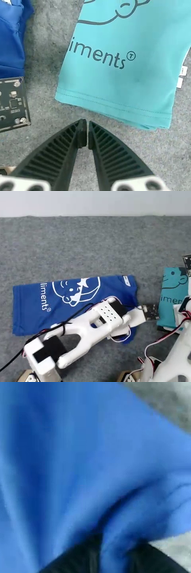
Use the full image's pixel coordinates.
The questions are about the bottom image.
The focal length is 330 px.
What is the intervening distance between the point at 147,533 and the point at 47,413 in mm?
56

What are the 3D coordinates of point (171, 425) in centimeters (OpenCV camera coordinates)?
(2.6, -1.7, 10.9)

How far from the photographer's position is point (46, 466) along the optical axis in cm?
12.3

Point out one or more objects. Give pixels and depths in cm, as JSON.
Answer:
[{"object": "blue shirt", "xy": [9, 457], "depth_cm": 12.1}]

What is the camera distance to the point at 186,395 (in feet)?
0.369

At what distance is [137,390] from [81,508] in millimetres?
46

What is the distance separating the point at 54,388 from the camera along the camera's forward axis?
0.112m

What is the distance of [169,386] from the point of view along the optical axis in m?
0.112

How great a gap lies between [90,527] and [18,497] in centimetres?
2.9

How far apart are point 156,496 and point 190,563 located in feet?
0.131

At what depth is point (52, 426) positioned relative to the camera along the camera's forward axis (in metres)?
0.117

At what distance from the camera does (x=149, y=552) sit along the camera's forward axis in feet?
0.385

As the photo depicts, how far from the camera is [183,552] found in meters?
0.135

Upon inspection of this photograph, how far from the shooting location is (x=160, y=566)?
0.107 metres

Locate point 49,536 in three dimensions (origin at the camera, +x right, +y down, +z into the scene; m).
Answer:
(-0.018, 0.023, 0.132)
